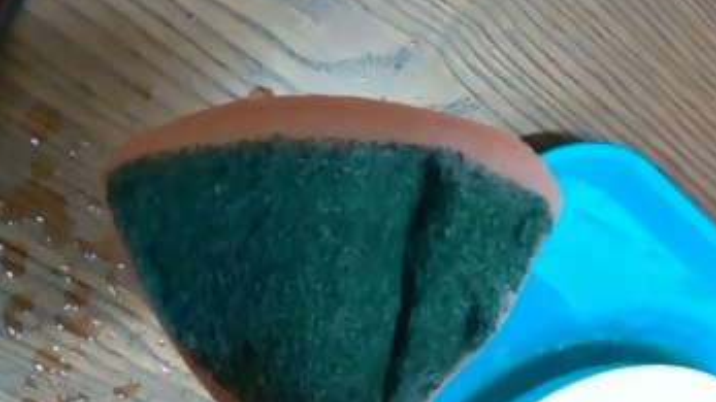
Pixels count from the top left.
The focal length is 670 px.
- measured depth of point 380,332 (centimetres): 7.6
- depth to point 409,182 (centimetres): 7.8
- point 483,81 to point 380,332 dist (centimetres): 18.5
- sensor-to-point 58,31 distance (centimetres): 20.3
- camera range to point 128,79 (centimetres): 21.1
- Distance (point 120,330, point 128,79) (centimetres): 8.4
